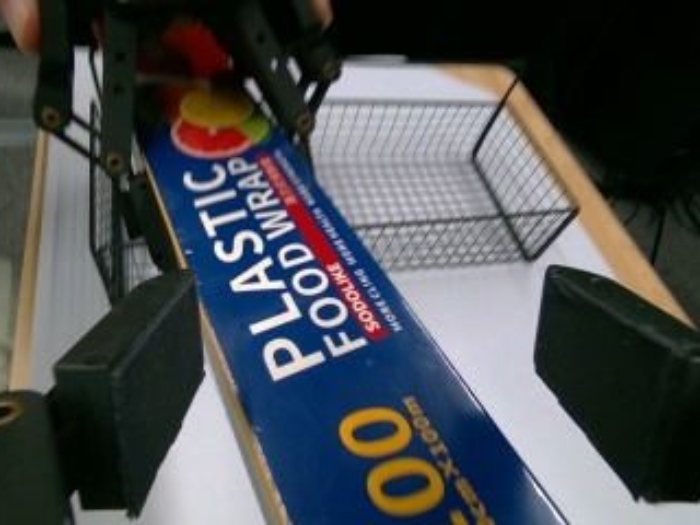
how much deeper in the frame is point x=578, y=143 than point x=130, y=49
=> Depth difference is 59.8 inches.
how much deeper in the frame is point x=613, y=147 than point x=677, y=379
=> Depth difference is 59.3 inches.
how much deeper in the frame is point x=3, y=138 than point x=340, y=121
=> Depth difference is 26.0 inches.
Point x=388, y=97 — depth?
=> About 22.4 inches from the camera.
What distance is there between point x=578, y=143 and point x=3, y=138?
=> I'd say 69.1 inches.
